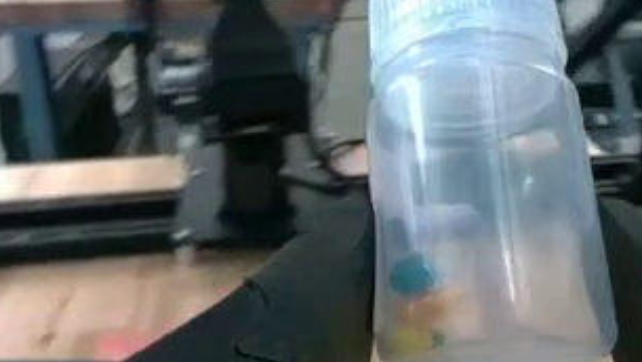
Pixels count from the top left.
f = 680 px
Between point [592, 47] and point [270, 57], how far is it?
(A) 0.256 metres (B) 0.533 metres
(A)
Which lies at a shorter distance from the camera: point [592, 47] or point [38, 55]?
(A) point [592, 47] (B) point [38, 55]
(A)
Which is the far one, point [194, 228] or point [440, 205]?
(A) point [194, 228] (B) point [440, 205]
(A)
